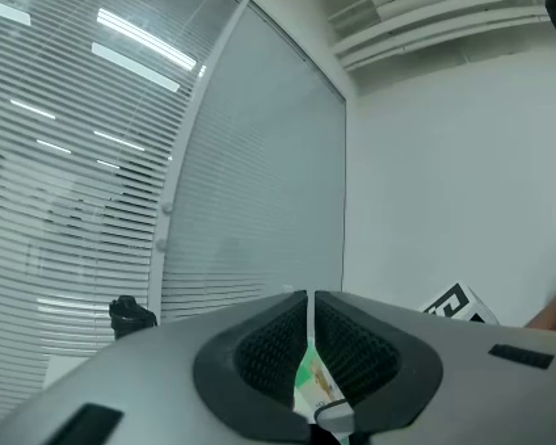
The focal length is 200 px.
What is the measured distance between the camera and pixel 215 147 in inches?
25.98

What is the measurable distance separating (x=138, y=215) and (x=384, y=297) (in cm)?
132.1

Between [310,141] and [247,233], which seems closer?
[247,233]

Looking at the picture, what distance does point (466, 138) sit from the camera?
32.86 inches

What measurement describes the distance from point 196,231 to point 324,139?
0.926 metres

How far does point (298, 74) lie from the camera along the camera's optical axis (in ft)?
3.143

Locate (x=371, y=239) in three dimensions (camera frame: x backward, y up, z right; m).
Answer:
(-1.221, -0.125, 0.616)

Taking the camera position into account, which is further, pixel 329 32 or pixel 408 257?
pixel 329 32

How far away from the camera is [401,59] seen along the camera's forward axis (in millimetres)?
1117

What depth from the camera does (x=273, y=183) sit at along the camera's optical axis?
0.845 metres

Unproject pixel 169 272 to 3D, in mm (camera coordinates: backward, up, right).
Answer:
(-566, -151, -322)

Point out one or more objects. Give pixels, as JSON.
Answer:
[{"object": "thin green-and-white packet", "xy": [316, 389]}]

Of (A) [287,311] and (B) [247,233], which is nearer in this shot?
(A) [287,311]

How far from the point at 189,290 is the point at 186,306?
0.169 ft

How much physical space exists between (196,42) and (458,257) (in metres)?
1.658

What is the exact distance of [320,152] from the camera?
1.101 m

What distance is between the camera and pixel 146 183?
518 millimetres

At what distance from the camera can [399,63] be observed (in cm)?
113.4
